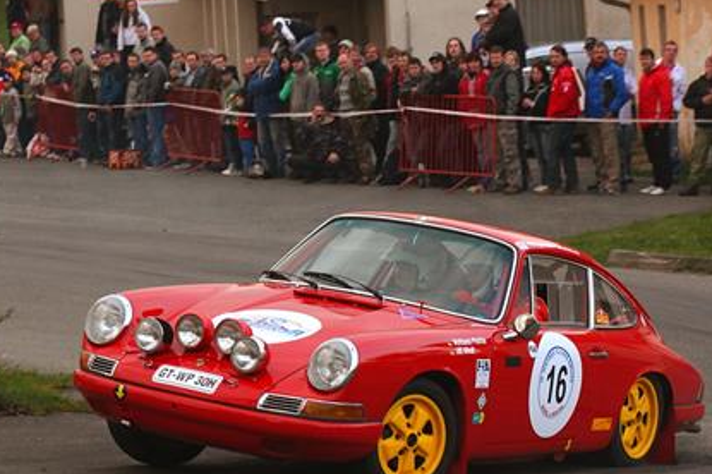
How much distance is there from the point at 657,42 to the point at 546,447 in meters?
21.3

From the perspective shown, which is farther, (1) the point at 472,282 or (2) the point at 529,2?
(2) the point at 529,2

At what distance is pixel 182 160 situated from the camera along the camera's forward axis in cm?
3245

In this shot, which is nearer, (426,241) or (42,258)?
(426,241)

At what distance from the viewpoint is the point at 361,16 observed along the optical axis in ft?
145

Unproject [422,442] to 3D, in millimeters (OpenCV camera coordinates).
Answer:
(346, 1060, 10868)

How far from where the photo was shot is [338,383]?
33.5ft

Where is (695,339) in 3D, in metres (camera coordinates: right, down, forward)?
(2.92, 0.88, 18.07)

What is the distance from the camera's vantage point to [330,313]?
10.9m

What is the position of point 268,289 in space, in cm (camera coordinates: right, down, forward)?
(-48, 29, 1151)

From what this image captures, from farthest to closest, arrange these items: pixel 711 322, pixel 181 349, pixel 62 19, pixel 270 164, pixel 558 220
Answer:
pixel 62 19 → pixel 270 164 → pixel 558 220 → pixel 711 322 → pixel 181 349

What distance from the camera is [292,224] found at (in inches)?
1008

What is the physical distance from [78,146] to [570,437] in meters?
22.9

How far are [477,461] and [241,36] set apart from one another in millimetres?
32389

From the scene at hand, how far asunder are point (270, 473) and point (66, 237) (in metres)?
13.2

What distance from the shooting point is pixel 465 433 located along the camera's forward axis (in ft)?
36.2

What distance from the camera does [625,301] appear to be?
12834mm

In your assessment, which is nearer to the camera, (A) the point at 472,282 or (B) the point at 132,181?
(A) the point at 472,282

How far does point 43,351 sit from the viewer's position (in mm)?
16113

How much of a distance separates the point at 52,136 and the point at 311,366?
2509 cm

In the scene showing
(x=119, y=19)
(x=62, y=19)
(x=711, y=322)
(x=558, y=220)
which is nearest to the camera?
(x=711, y=322)

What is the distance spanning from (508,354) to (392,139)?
673 inches

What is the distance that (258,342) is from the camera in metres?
10.4
